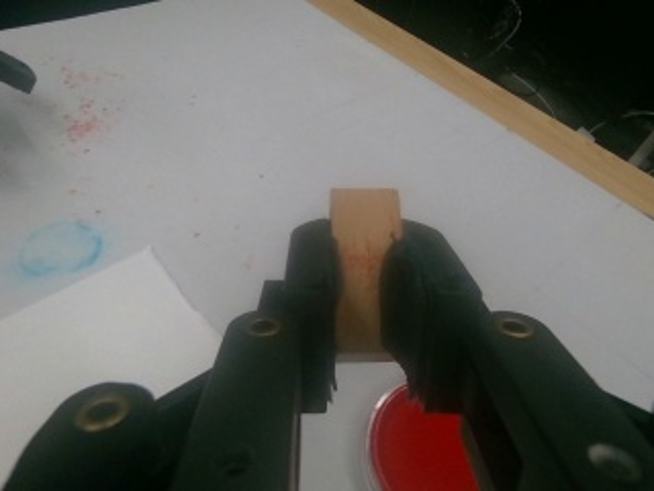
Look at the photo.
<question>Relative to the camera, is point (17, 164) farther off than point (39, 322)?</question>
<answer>Yes.</answer>
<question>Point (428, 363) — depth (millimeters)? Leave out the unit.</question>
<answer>81</answer>
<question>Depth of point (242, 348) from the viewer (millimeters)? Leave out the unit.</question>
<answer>69</answer>
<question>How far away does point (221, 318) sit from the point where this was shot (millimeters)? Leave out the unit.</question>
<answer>268</answer>
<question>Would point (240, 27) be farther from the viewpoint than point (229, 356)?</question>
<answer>Yes.</answer>
